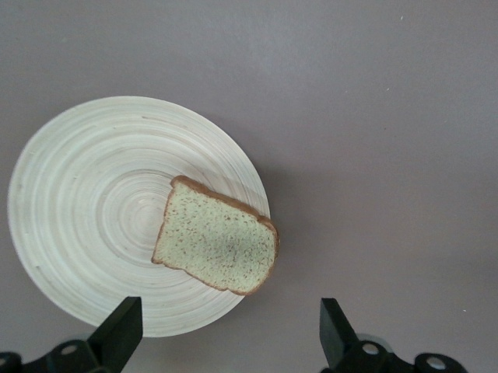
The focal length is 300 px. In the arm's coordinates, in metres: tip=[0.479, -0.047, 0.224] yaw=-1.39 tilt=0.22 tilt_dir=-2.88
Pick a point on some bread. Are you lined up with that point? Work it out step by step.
Bread: at (213, 237)
Spot straight below the gripper: (239, 193)
Offset right in the image ≈ -0.031 m
Offset up in the image ≈ -0.049 m
Image right, in the arm's axes = (cos(yaw), sin(yaw)) = (cos(-1.39), sin(-1.39)) = (0.180, -0.984)
Image up, in the arm's axes = (-sin(yaw), cos(yaw)) = (0.984, 0.180)
Move = offset right * image right + offset up * image up = -0.031 * (0.180, -0.984) + (-0.049) * (0.984, 0.180) = (-0.054, 0.022) m
Target = tip + move = (0.479, -0.047) + (-0.054, 0.022) = (0.425, -0.025) m
Distance to move = sqrt((-0.054)^2 + 0.022^2) = 0.058 m
Lined up (within 0.02 m)? 0.058 >= 0.02, so no
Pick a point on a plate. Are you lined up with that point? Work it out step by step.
Plate: at (89, 188)
Spot straight below the gripper: (239, 193)
Offset right in the image ≈ -0.181 m
Offset up in the image ≈ 0.004 m
Image right, in the arm's axes = (cos(yaw), sin(yaw)) = (cos(-1.39), sin(-1.39)) = (0.180, -0.984)
Image up, in the arm's axes = (-sin(yaw), cos(yaw)) = (0.984, 0.180)
Move = offset right * image right + offset up * image up = -0.181 * (0.180, -0.984) + 0.004 * (0.984, 0.180) = (-0.029, 0.179) m
Target = tip + move = (0.479, -0.047) + (-0.029, 0.179) = (0.450, 0.132) m
Distance to move = sqrt((-0.029)^2 + 0.179^2) = 0.181 m
Lined up (within 0.02 m)? 0.181 >= 0.02, so no
